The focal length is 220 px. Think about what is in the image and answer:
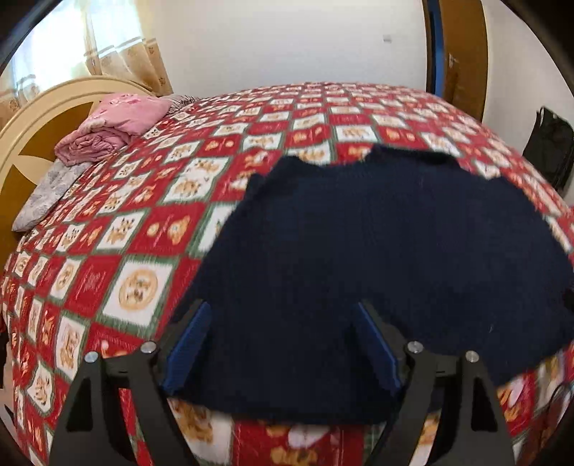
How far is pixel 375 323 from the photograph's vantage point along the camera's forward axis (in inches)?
3.50

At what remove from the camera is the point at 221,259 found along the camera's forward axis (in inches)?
6.55

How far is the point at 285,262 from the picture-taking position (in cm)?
16.0

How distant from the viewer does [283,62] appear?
1440 millimetres

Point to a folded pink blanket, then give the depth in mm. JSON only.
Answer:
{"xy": [114, 125], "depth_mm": 623}

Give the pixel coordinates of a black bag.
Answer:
(549, 143)

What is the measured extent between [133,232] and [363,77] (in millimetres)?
2246

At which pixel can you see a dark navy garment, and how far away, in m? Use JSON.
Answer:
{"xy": [376, 258], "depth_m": 0.152}

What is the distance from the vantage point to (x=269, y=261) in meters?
0.163

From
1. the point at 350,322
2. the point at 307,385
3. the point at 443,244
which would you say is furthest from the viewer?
the point at 443,244

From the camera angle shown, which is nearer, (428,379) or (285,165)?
(428,379)

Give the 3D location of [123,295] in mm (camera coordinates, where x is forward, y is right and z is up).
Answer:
(191, -171, -56)

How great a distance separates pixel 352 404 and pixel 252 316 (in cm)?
8.4

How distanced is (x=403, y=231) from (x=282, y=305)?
4.66 inches

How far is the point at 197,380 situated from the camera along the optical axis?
111 millimetres

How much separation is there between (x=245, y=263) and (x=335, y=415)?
12.2 cm

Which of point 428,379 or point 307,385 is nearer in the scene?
point 428,379

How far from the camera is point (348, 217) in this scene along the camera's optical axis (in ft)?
0.598

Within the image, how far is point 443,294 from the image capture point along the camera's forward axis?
123 millimetres

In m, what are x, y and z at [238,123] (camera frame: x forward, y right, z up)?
(0.527, -0.117, 0.333)

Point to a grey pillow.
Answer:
(46, 194)
